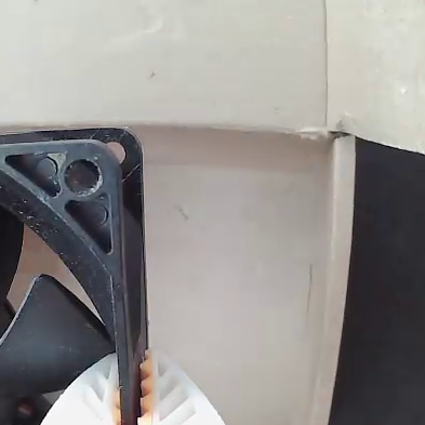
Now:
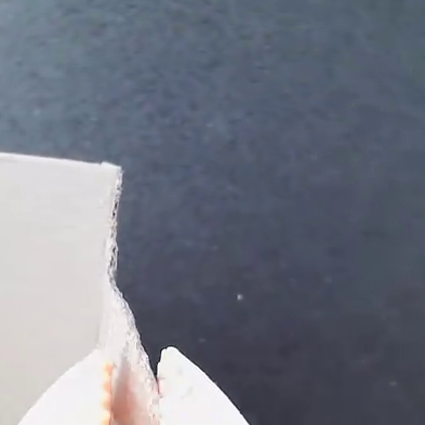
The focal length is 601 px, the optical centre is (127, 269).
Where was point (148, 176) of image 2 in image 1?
out of view
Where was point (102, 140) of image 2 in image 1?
out of view
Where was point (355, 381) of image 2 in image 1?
out of view
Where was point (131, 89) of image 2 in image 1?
out of view
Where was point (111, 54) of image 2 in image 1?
out of view
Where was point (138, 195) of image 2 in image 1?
out of view
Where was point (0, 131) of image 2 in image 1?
out of view
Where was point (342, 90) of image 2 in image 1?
out of view
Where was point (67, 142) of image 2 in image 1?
out of view
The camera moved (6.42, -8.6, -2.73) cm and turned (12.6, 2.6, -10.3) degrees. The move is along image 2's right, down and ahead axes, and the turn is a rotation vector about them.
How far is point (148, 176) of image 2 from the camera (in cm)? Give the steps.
Match in image 1: out of view, so can't triangulate
Depth by eye ≈ 31.2 cm
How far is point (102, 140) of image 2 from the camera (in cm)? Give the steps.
Match in image 1: out of view, so can't triangulate
Depth by eye ≈ 32.3 cm
